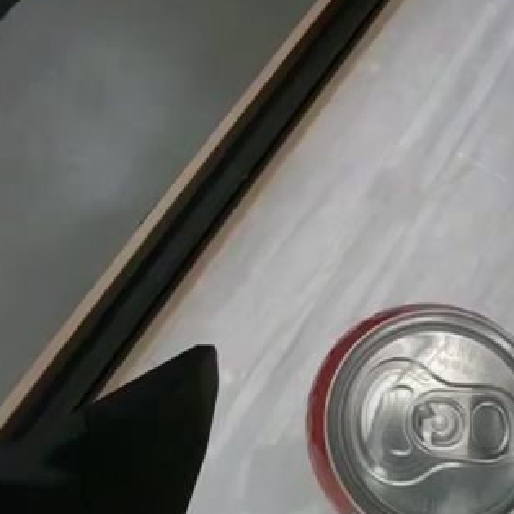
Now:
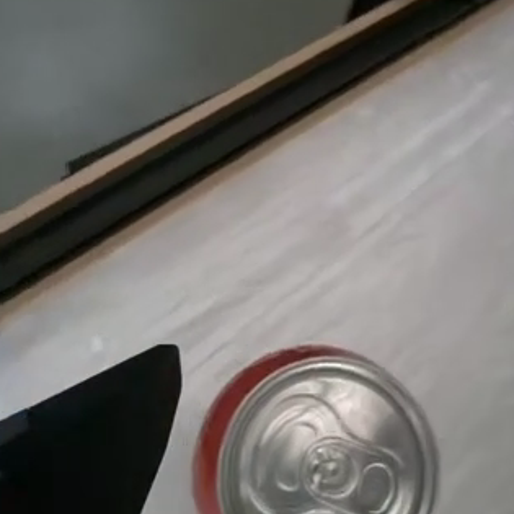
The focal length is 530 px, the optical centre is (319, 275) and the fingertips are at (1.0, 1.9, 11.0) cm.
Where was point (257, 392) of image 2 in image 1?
[341, 371]
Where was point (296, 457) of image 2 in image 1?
[400, 421]
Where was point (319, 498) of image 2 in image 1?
[435, 453]
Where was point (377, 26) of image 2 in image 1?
out of view
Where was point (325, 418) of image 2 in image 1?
[416, 375]
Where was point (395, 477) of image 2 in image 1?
[506, 410]
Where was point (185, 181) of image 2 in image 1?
[228, 204]
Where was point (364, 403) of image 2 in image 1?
[451, 349]
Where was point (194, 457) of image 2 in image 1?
[308, 448]
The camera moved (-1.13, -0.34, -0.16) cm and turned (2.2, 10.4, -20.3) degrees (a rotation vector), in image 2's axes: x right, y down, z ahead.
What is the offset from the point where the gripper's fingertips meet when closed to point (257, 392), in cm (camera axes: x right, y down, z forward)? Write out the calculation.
Match in image 1: (341, 371)
Lens distortion: small
Without the rotation = (341, 371) rotated by (-2.2, -10.4, 20.3) degrees = (207, 378)
Disparity in x = 207 - 257 = -50 px
Pixels from centre = 207 - 319 = -112 px
Depth = (focal length · move right - pixels from centre · move ahead) / disparity = (530 · (-1.13) - (-112) · (-0.16)) / (-50) = (-598.9 - 17.92) / (-50) = -616.82 / (-50) = 12.3 cm
Right of the camera = (x - centre x) · depth / focal length = (257 - 319) · 12.3 / 530 = -1.4 cm
Down from the camera = (y - centre y) · depth / focal length = (392 - 275) · 12.3 / 530 = 2.7 cm
Offset = (right, down, depth) - fingertips = (-1.4, 2.7, 12.3) - (1.0, 1.9, 11.0) = (-2.4, 0.8, 1.3) cm
Between the fingers? maybe
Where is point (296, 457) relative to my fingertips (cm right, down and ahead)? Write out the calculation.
Match in image 1: (400, 421)
Lens distortion: small
Without the rotation = (400, 421) rotated by (-2.2, -10.4, 20.3) degrees = (246, 445)
Disparity in x = 246 - 296 = -50 px
Pixels from centre = 246 - 319 = -73 px
Depth = (focal length · move right - pixels from centre · move ahead) / disparity = (530 · (-1.13) - (-73) · (-0.16)) / (-50) = (-598.9 - 11.68) / (-50) = -610.58 / (-50) = 12.2 cm
Right of the camera = (x - centre x) · depth / focal length = (296 - 319) · 12.2 / 530 = -0.5 cm
Down from the camera = (y - centre y) · depth / focal length = (457 - 275) · 12.2 / 530 = 4.2 cm
Offset = (right, down, depth) - fingertips = (-0.5, 4.2, 12.2) - (1.0, 1.9, 11.0) = (-1.5, 2.3, 1.2) cm
Between the fingers? no
